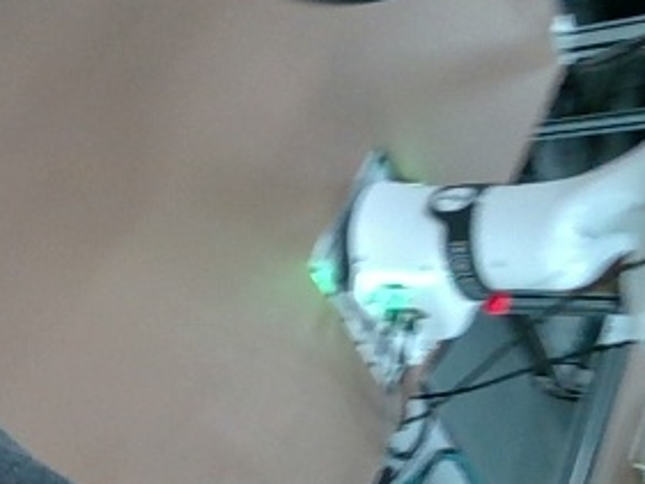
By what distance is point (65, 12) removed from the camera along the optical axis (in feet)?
2.32

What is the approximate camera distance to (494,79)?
1370mm

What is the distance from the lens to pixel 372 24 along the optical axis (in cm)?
110.2

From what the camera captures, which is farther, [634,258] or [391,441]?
[391,441]

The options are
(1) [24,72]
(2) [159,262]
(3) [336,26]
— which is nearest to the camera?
(1) [24,72]

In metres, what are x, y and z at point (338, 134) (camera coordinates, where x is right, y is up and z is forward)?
(0.015, 0.122, 1.031)

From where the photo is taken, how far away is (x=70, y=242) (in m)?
0.71

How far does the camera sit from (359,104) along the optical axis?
1068 millimetres

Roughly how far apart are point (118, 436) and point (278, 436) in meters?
0.23

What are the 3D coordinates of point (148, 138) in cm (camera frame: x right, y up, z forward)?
(-15.6, 9.2, 78.3)

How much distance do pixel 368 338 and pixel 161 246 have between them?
0.36 metres

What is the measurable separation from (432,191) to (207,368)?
0.35 meters

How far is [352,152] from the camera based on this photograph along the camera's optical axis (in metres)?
1.06

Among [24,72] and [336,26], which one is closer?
[24,72]

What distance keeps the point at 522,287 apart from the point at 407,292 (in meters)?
0.12

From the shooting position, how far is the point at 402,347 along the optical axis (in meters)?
1.11

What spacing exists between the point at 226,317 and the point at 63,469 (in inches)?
9.15

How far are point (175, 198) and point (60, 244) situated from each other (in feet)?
0.46

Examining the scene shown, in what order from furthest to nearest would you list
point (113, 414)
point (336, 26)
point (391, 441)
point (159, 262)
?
point (391, 441), point (336, 26), point (159, 262), point (113, 414)

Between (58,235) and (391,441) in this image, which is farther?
(391,441)

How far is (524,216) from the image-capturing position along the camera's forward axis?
37.43 inches

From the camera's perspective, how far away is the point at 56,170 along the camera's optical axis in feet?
2.29

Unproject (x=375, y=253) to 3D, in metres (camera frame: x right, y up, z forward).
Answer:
(0.055, -0.013, 1.025)
